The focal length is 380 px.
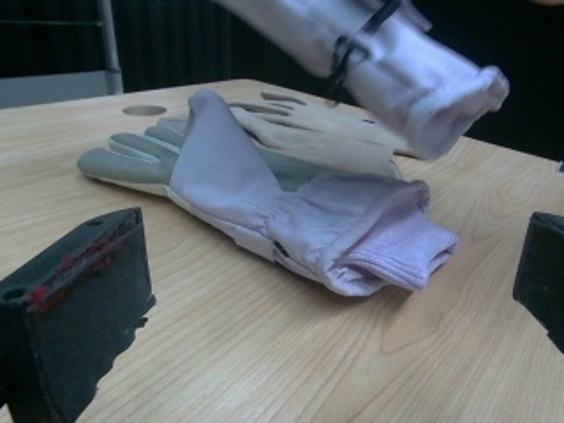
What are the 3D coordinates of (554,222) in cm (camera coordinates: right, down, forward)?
(5.9, 0.2, 8.0)

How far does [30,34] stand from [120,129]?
1.218m

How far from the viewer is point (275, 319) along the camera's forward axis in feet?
0.591

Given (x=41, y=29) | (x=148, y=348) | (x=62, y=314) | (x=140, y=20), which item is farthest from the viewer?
(x=140, y=20)

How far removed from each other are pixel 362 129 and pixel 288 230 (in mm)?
249

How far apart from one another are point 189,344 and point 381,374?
0.269ft

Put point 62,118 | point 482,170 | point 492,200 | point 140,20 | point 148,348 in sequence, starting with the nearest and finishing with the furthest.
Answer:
point 148,348 < point 492,200 < point 482,170 < point 62,118 < point 140,20

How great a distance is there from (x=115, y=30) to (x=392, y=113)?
155.2 cm

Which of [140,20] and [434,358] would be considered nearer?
[434,358]

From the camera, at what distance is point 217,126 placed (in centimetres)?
26.0

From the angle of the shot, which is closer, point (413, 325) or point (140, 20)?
point (413, 325)

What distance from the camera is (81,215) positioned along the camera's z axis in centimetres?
24.9

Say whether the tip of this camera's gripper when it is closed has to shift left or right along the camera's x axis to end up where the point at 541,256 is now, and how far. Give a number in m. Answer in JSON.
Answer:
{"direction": "right", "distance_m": 0.044}

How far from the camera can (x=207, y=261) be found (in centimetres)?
21.5

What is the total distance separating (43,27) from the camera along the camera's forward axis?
1.299m

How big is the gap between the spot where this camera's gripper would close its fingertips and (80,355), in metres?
0.069

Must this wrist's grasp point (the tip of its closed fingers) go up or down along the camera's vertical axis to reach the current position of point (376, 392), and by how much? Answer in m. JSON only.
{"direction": "down", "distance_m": 0.064}

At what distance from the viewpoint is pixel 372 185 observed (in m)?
0.227

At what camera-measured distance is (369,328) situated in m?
0.178

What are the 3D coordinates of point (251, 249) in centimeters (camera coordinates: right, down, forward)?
(-1.7, 2.2, 22.2)

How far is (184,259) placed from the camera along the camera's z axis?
0.709ft

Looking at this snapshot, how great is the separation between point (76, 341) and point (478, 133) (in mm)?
592

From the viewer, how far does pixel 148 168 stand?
0.893 ft

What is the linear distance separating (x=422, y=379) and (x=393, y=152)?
10.48 inches

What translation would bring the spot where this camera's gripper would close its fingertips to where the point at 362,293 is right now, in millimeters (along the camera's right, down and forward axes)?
(25, 32, 72)

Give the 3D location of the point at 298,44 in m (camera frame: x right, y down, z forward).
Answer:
(0.009, -0.088, 0.202)

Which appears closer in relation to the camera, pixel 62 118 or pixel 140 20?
pixel 62 118
